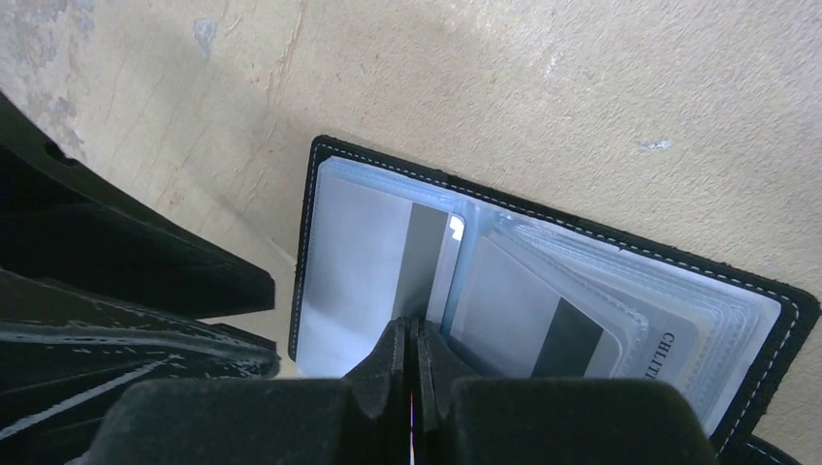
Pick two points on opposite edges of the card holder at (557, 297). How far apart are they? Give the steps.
Real size ≈ 15.6 cm
Opposite edges: (300, 250), (772, 394)
Apparent size = √((772 − 300)² + (394 − 250)²) = 493 px
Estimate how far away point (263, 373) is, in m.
0.138
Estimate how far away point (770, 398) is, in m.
0.105
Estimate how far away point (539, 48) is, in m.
0.119
